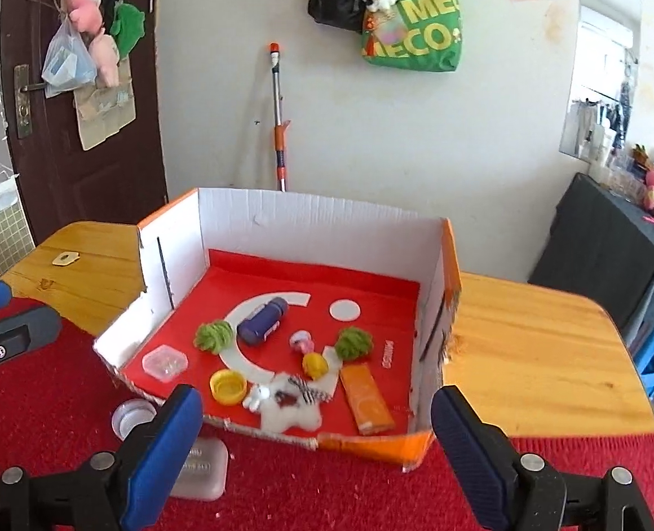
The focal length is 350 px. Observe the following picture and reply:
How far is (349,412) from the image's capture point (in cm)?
25.7

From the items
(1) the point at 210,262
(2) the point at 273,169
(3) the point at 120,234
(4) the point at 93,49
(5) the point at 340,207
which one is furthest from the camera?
(2) the point at 273,169

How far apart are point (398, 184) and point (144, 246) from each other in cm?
119.3

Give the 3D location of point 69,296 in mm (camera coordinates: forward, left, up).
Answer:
(376, 347, -33)

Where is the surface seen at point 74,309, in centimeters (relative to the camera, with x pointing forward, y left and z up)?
(35.6, 32.0, -4.8)

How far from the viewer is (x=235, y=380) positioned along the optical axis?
272mm

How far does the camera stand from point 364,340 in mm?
305

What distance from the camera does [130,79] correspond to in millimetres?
1151

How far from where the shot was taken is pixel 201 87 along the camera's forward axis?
133.3 centimetres

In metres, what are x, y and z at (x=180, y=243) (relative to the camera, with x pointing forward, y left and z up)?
(0.362, 0.161, 0.027)

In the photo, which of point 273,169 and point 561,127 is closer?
point 561,127

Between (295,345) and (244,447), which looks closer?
(244,447)

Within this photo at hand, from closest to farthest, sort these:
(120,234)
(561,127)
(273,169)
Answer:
(120,234)
(561,127)
(273,169)

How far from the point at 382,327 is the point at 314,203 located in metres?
0.147

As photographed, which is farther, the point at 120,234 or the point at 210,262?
the point at 120,234

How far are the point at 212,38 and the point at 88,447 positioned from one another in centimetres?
152.4

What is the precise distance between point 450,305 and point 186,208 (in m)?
0.289

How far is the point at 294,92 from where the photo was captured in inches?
49.57

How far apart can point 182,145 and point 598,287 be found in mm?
1786

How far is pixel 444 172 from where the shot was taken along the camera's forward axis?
1.272 metres

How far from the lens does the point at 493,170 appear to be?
3.948 ft

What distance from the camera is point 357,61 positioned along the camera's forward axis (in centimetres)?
113.3

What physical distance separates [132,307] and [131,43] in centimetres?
130.7
